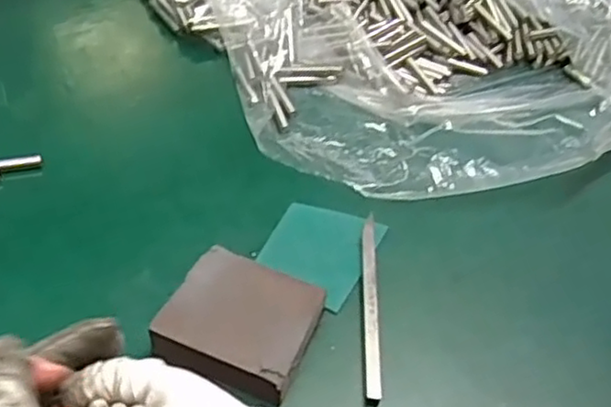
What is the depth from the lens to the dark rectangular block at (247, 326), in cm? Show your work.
Opposite edges: (170, 297), (304, 354)
True size parallel to the image plane ≈ 8.4 cm
Size in pixels = √((304 − 170)² + (354 − 297)²) = 146 px
Focal length ≈ 690 px
Distance from the camera = focal length × true size / size in pixels = 690 × 8.4 / 146 = 39.7 cm
